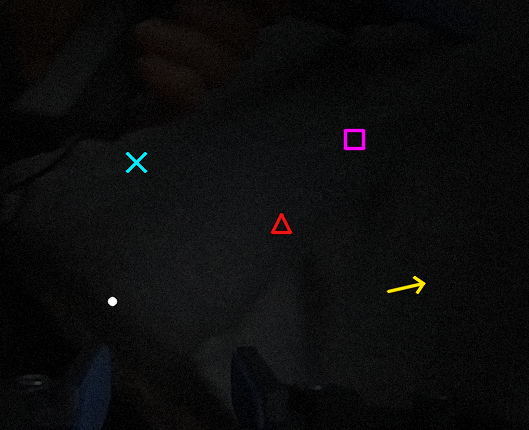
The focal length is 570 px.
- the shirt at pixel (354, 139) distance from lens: 10.5 inches
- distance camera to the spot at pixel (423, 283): 8.4 inches
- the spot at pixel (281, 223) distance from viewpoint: 10.0 inches
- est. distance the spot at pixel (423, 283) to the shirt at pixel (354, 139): 3.3 inches
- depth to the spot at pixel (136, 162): 12.1 inches
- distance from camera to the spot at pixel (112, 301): 10.1 inches
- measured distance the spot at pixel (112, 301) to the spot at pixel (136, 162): 3.4 inches
